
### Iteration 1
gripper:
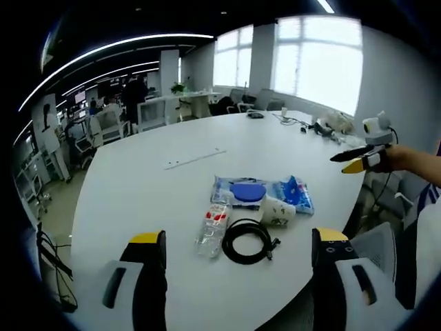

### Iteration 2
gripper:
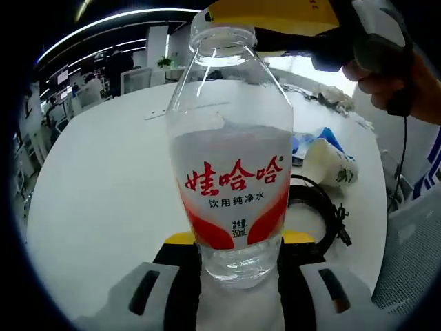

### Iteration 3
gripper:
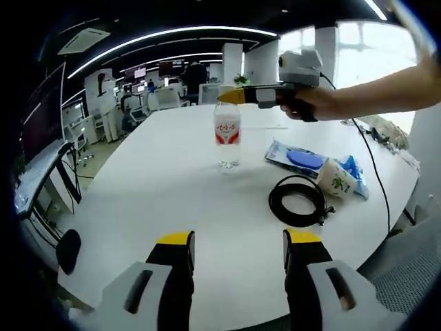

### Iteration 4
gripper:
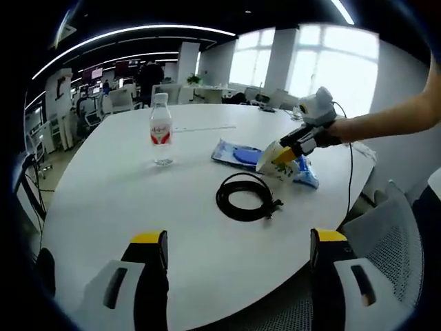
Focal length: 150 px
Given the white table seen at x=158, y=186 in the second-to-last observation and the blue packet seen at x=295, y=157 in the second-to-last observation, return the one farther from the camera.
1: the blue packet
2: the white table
1
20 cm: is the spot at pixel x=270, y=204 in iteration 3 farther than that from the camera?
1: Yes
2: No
1
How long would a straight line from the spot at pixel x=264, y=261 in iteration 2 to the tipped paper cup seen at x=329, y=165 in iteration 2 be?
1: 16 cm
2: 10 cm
1
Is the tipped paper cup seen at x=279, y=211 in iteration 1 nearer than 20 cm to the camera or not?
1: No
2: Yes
1
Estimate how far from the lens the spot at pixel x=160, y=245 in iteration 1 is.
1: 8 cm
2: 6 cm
1
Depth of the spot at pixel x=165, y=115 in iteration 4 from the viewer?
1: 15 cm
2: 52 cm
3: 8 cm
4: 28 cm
4
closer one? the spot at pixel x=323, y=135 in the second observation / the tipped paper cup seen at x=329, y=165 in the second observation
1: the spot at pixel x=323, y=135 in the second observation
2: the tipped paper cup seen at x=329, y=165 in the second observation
2
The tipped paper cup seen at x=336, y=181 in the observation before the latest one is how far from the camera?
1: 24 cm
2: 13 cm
1
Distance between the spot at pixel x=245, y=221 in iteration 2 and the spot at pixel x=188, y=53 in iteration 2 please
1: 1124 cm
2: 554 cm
2
